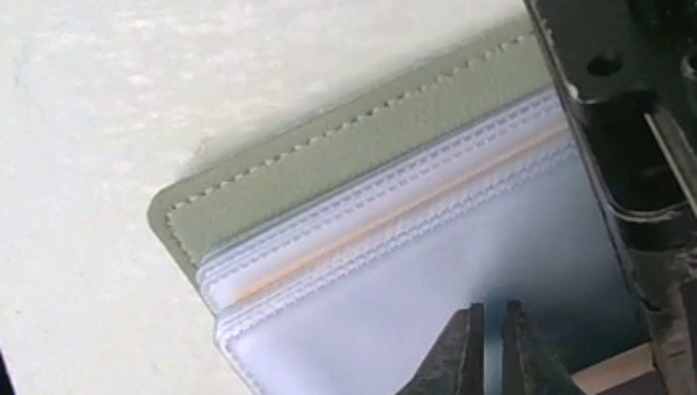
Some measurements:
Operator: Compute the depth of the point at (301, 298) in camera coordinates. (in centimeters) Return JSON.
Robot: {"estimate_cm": 14.9}
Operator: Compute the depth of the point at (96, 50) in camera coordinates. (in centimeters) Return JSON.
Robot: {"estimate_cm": 15.7}
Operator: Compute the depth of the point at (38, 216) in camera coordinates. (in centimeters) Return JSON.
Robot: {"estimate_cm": 17.0}
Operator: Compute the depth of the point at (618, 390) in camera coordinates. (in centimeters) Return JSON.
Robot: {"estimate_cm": 14.8}
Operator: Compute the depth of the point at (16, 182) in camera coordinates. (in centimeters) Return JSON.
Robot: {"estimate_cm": 16.8}
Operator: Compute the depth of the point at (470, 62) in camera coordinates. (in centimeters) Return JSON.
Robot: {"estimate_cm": 14.5}
